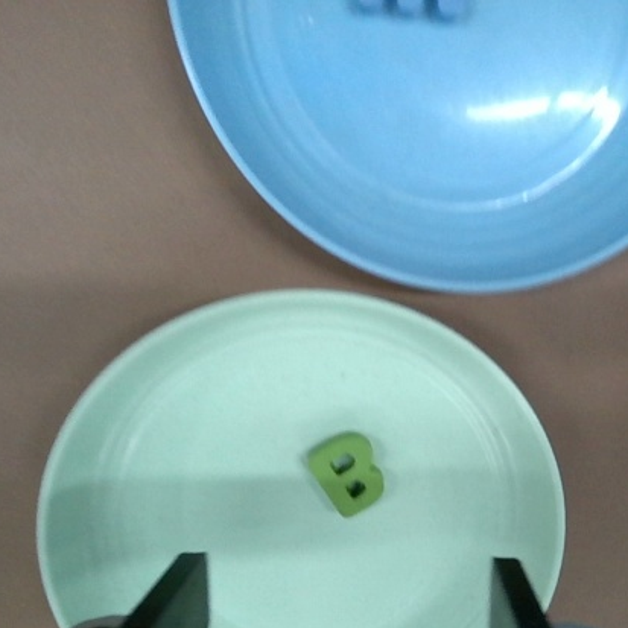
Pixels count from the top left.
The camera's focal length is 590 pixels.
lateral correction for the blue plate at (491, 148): Right.
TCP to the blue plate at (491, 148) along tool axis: 60 mm.
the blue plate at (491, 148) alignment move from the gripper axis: Right: 48 mm and up: 138 mm.
